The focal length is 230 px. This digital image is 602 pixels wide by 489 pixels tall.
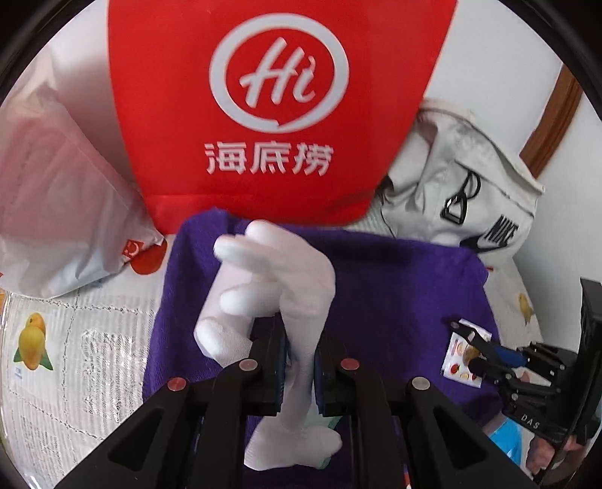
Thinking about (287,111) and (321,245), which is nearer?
(287,111)

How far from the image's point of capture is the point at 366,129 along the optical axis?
0.484 ft

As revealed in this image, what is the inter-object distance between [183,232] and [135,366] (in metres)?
0.119

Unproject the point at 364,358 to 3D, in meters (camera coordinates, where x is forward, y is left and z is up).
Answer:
(0.179, -0.058, -0.083)

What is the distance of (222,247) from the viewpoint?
0.097m

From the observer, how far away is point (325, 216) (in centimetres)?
22.4

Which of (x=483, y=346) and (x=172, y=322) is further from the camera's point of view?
(x=483, y=346)

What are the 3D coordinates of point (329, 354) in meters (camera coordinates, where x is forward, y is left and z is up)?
(0.084, -0.013, -0.036)

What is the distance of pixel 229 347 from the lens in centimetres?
10.4

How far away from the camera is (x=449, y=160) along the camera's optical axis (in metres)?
0.184

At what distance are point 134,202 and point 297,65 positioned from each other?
0.187m

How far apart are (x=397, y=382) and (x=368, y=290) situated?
5.95 inches

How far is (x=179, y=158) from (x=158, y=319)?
0.381 ft

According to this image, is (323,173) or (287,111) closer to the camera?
(287,111)

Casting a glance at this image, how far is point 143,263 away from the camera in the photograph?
0.186 meters

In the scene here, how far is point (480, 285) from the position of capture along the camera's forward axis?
0.711 feet

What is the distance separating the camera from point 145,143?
0.402 ft
